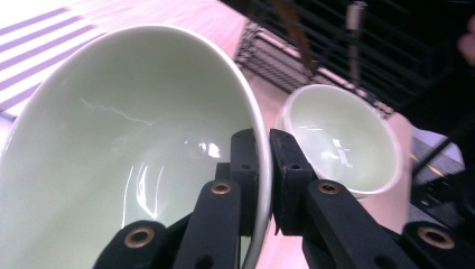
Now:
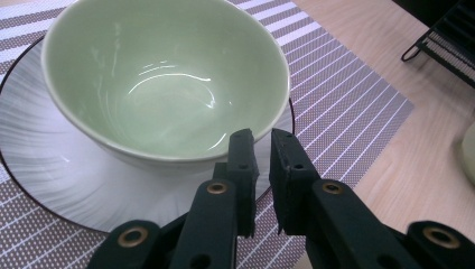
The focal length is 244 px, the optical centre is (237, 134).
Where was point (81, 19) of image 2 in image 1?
out of view
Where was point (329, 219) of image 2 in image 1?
on the gripper
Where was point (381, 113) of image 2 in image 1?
hidden
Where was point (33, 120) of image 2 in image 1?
out of view
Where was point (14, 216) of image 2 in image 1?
out of view
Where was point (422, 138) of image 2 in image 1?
hidden
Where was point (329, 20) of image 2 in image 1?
hidden
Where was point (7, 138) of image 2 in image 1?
out of view
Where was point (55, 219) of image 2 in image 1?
out of view
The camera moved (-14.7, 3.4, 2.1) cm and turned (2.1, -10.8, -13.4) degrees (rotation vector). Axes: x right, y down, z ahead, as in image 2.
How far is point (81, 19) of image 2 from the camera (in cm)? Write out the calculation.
Match in image 1: out of view, so can't triangulate
Depth ≈ 11.4 cm
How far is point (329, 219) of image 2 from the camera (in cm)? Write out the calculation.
Match in image 1: it moves with the camera, so can't triangulate
Depth ≈ 5.8 cm
